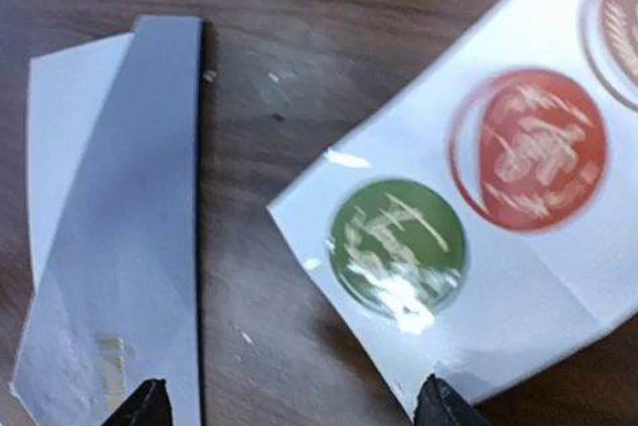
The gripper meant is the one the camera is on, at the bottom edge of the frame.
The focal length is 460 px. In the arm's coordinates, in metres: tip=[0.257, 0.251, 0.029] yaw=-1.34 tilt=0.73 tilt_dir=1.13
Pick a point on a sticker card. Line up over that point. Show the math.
Sticker card: pixel (521, 165)
Where the gripper would land: (335, 377)
Offset right in the image ≈ 0.043 m
Offset up in the image ≈ 0.053 m
Image right, in the arm's axes = (cos(yaw), sin(yaw)) = (cos(-1.34), sin(-1.34)) = (0.229, -0.973)
Image up, in the arm's axes = (-sin(yaw), cos(yaw)) = (0.973, 0.229)
Move = offset right × image right + offset up × image up = 0.043 × (0.229, -0.973) + 0.053 × (0.973, 0.229) = (0.061, -0.030) m
Goal = tip + move = (0.257, 0.251) + (0.061, -0.030) = (0.318, 0.221) m
Length of the move = √(0.061² + (-0.030)²) = 0.068 m
Lined up to begin with (within 0.02 m)? 0.068 ≥ 0.02, so no
